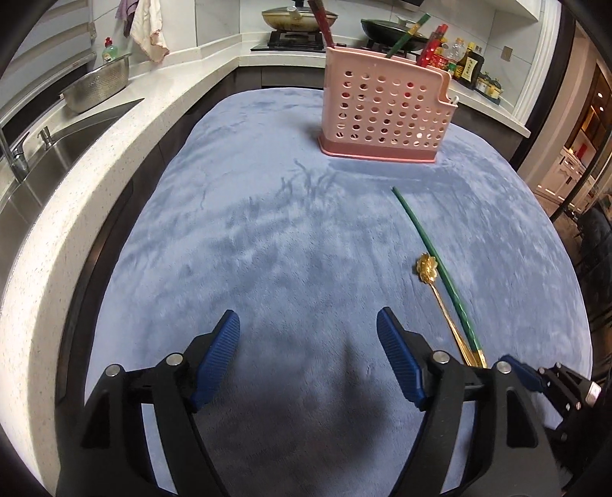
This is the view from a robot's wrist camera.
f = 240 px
1. Calculate the distance from the surface at (384, 270) to the surface at (140, 223). Answer in cm.
26.0 centimetres
2. Guess how far the surface at (485, 306) is from the lens. Answer in cm.
18.0 centimetres
3. Is it the case that the surface at (162, 93) is closer to the camera than the surface at (140, 223)? Yes or no?
No
4. How far back is the surface at (438, 225) relative to the surface at (384, 270), as seen by the camera in cm?
3.5 centimetres
